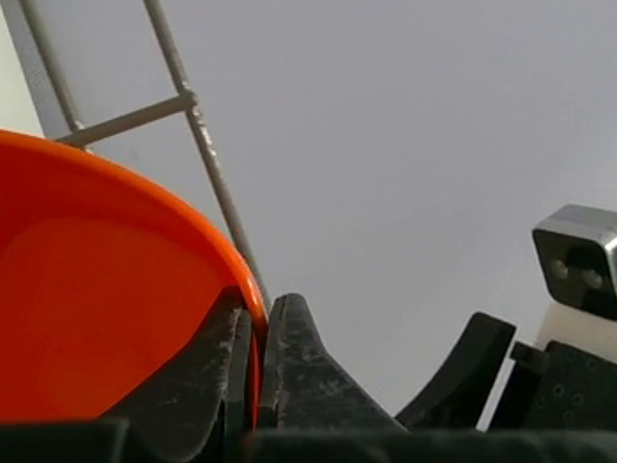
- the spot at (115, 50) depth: 30.4 in.
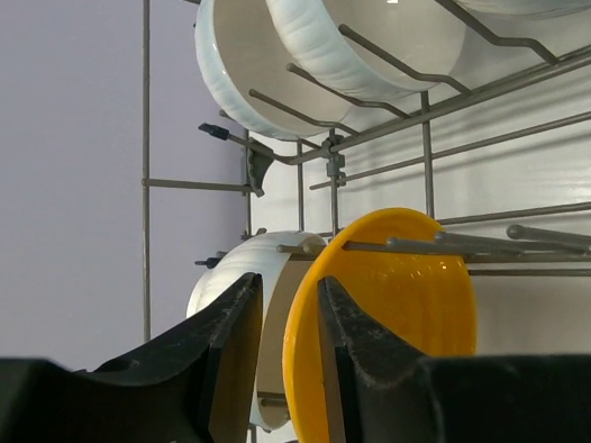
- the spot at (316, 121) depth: 12.0 in.
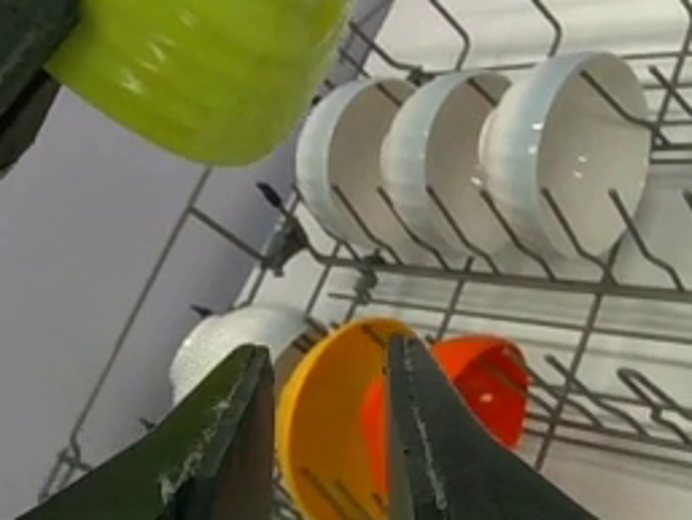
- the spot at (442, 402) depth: 4.6 in.
